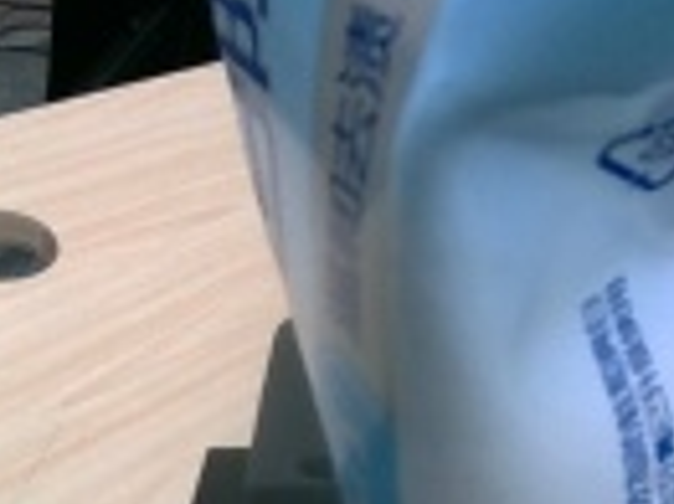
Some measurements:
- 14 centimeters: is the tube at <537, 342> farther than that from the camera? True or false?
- false
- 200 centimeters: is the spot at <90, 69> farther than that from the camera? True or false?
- false
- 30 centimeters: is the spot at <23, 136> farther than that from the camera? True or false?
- true
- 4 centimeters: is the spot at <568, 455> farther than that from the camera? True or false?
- true
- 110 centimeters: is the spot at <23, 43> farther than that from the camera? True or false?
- true
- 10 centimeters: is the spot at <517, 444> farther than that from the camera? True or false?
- false
